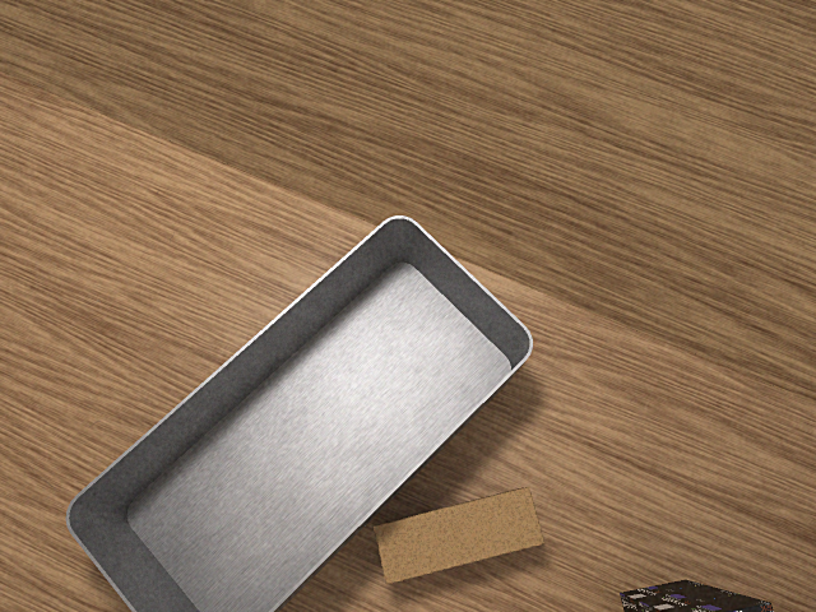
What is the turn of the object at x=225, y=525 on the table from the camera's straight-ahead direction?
47 deg
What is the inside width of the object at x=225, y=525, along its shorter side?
155mm
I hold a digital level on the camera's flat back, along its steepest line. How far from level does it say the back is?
16 deg
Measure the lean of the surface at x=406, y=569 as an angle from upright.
90 deg
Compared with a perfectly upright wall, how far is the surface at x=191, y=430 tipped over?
0 deg
